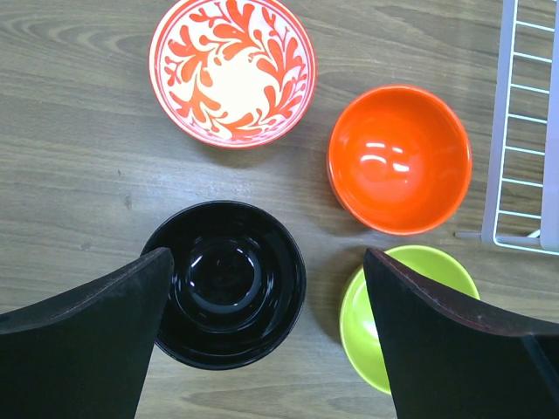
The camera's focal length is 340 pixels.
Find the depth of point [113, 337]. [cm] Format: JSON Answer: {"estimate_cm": 9.8}
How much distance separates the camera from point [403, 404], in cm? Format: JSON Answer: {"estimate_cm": 10.4}
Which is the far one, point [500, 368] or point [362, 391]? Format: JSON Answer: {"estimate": "point [362, 391]"}
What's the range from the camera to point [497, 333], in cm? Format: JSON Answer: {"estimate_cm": 5.9}
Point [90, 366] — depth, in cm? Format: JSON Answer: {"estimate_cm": 8.7}
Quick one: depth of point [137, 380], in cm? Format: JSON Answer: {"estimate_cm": 11.5}
